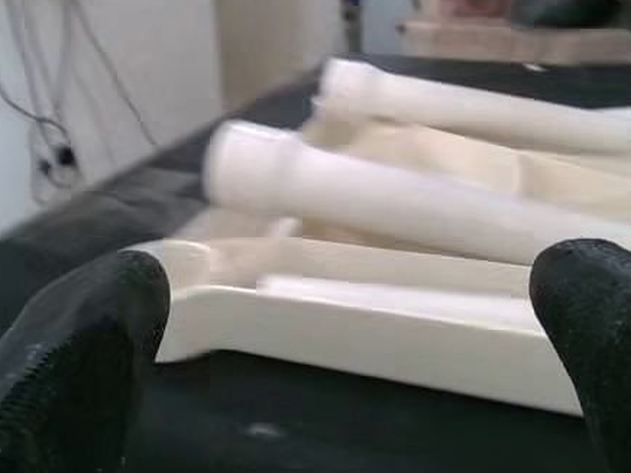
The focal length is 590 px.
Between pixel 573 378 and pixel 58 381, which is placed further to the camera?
pixel 573 378

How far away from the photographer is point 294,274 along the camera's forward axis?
282mm

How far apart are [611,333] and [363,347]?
0.545 ft

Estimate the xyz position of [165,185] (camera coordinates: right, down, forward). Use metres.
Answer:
(-0.121, -0.041, 0.469)

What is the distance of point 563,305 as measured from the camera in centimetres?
9.4

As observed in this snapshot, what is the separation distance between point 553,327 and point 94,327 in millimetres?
71

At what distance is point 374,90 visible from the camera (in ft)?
1.565

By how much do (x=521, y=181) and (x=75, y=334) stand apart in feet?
1.200

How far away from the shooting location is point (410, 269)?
0.272 meters

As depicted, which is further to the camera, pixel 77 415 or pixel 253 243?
pixel 253 243

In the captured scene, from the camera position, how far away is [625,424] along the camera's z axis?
0.079 m

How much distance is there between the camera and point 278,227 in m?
0.295

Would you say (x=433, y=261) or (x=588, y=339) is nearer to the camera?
(x=588, y=339)

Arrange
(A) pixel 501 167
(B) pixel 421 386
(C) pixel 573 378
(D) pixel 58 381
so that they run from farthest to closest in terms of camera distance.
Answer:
1. (A) pixel 501 167
2. (B) pixel 421 386
3. (C) pixel 573 378
4. (D) pixel 58 381

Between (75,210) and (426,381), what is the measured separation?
305 millimetres

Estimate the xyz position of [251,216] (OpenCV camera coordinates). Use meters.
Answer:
(-0.033, -0.011, 0.298)

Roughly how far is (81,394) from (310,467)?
17.1 cm

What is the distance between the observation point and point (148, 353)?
0.092 metres

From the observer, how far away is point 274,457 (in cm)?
22.9

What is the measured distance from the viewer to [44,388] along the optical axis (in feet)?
0.209

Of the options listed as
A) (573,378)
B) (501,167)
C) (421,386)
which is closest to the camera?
(573,378)

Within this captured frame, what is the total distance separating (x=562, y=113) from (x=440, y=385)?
0.292m

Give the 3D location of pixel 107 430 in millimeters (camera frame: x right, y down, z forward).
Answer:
(-27, 25, 77)
